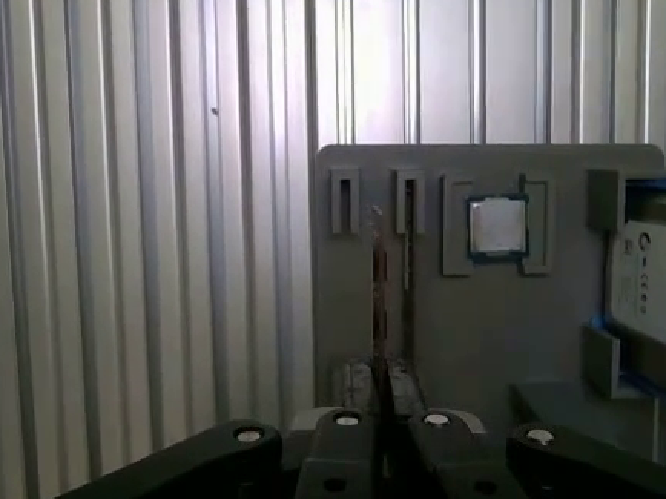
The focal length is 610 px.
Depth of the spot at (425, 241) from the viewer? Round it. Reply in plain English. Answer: About 0.35 meters.
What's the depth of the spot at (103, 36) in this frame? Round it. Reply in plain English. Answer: 0.35 meters.
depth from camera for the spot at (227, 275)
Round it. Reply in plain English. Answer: It's about 0.37 meters away.
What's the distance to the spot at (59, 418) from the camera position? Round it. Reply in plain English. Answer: Its depth is about 0.38 meters.
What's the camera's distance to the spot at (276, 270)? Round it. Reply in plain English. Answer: Around 0.37 meters.
